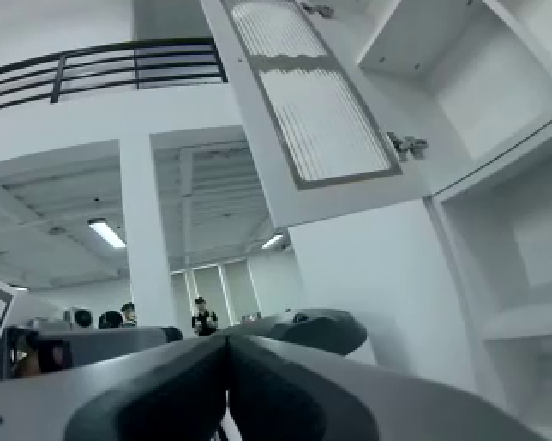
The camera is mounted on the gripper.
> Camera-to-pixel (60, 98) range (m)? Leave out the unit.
1.68
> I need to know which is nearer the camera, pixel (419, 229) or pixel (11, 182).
pixel (419, 229)
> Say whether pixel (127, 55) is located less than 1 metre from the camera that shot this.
no
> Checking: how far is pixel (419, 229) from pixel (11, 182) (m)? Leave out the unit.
3.33
